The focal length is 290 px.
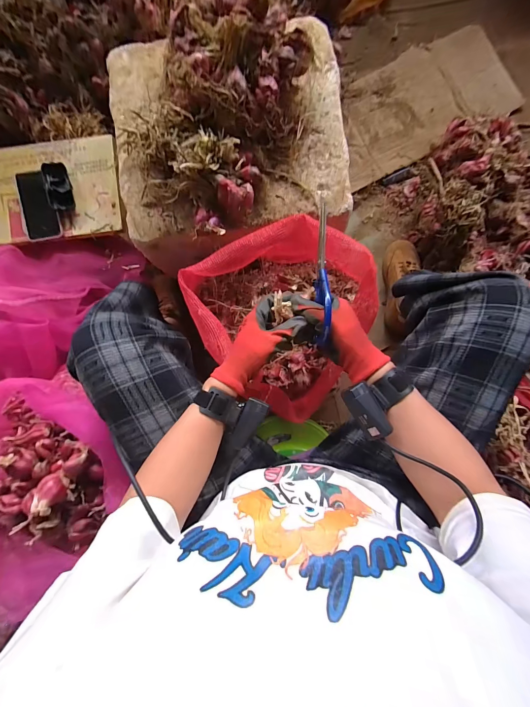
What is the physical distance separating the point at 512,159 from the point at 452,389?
0.750 meters

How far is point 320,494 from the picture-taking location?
12.72 inches

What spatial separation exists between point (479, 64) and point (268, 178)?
87.6 centimetres

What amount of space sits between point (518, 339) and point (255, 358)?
0.325 meters

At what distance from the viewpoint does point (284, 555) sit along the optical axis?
8.64 inches

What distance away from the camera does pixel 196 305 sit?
520 mm

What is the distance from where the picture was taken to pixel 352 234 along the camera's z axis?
867 millimetres

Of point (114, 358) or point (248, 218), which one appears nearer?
point (114, 358)

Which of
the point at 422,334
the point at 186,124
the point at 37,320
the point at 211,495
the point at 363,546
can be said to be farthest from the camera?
the point at 37,320

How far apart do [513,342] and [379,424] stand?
0.196m

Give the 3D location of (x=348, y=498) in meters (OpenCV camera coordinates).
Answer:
(0.096, 0.165, 0.331)

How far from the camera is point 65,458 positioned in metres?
0.499

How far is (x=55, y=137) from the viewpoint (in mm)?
691

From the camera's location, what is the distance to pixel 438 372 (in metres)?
0.390

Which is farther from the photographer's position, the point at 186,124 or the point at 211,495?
the point at 186,124

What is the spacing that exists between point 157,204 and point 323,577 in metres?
0.620

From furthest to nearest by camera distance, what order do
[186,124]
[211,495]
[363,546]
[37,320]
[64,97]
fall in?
1. [64,97]
2. [37,320]
3. [186,124]
4. [211,495]
5. [363,546]

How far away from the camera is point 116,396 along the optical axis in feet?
1.235

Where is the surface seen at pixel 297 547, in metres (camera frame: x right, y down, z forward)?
(0.025, 0.149, 0.223)

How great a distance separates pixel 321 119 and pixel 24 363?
0.788m

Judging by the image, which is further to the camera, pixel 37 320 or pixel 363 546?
pixel 37 320

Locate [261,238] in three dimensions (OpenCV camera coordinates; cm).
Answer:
(-0.7, -20.4, 51.5)

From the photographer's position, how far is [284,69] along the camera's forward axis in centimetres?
47.9
